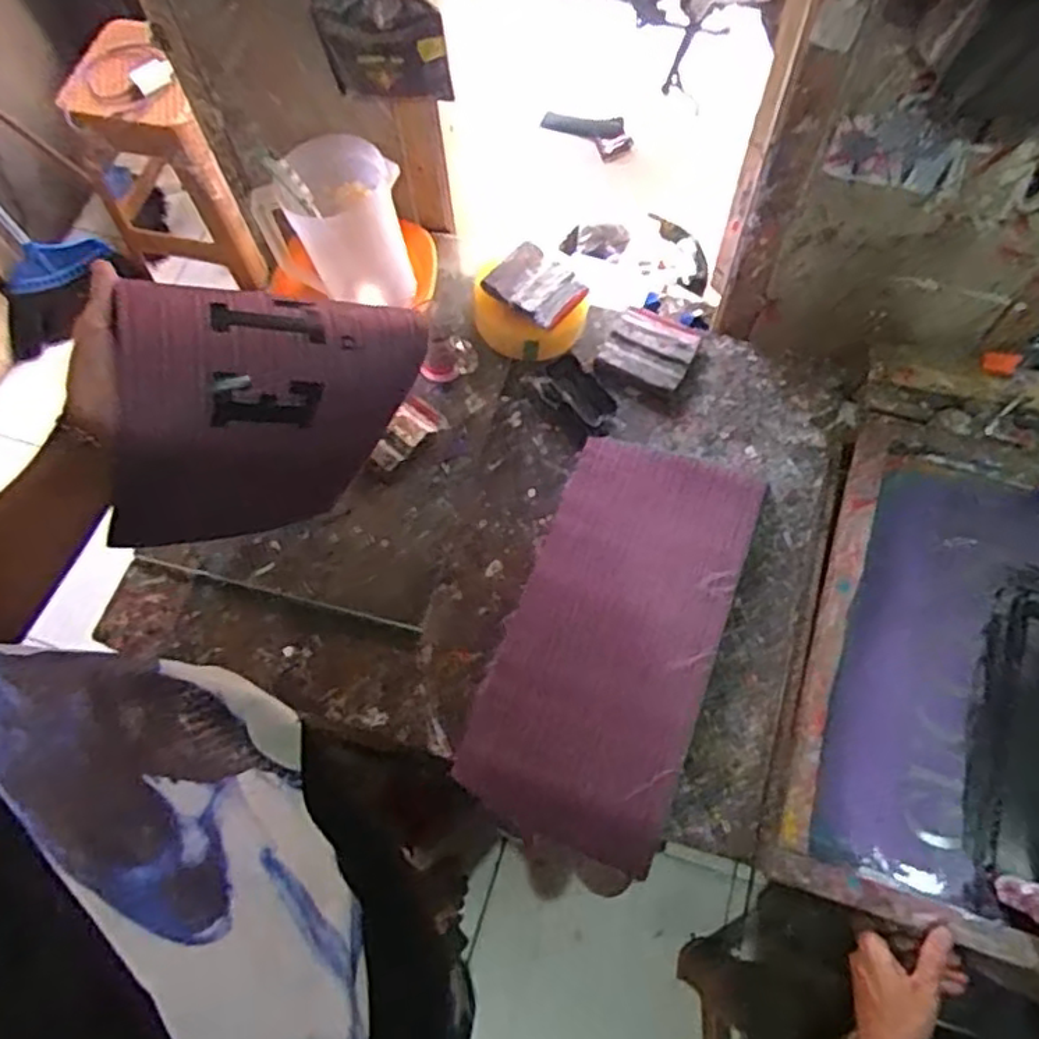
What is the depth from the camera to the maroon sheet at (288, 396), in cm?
58.6
